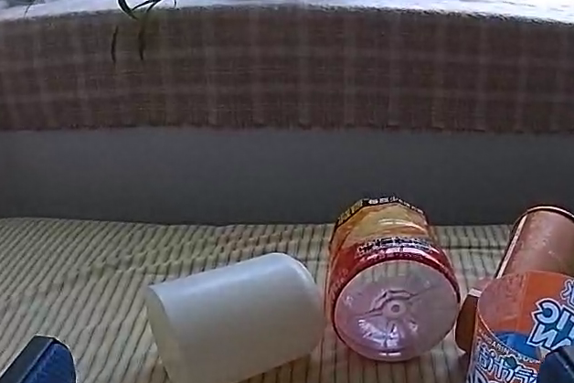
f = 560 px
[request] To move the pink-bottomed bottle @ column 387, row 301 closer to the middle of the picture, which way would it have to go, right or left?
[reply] left
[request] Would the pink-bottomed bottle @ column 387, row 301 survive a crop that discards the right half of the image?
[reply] no
